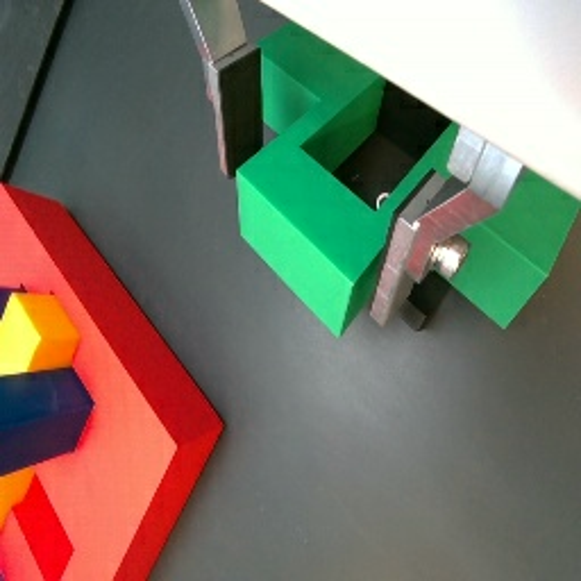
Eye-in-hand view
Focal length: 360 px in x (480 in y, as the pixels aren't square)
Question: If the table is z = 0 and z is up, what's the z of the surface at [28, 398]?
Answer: 8.8cm

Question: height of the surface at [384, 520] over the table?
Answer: 0.0cm

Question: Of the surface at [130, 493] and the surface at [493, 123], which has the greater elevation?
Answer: the surface at [493, 123]

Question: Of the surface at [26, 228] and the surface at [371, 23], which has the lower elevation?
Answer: the surface at [26, 228]

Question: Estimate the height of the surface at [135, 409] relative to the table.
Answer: 5.3cm

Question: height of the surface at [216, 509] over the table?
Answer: 0.0cm

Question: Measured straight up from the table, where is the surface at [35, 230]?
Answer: 5.1cm

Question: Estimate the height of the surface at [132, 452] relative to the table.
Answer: 5.3cm

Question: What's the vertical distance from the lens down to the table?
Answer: 21.9cm

